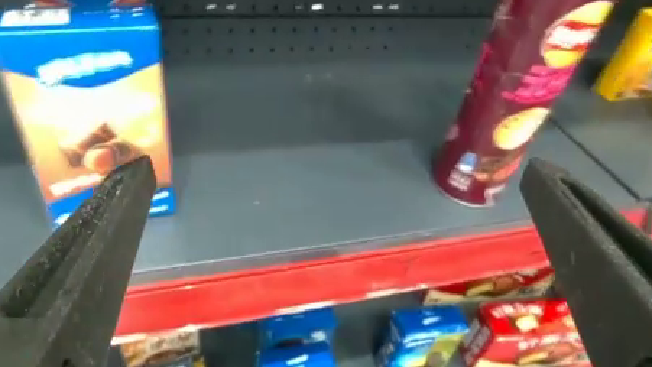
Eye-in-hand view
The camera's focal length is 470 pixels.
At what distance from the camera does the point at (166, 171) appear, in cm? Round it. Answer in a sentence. From the viewpoint of this photo, the point at (166, 171) is 33 cm away.
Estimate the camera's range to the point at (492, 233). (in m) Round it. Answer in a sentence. Relative to the camera, the point at (492, 233) sits at a depth of 0.42 m.
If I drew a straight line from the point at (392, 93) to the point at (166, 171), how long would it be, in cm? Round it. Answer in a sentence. The point at (166, 171) lies at a distance from the point at (392, 93) of about 31 cm.
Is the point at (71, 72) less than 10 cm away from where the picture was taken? No.
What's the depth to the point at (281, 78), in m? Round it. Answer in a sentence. The point at (281, 78) appears at a camera distance of 0.55 m.
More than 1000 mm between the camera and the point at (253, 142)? No.
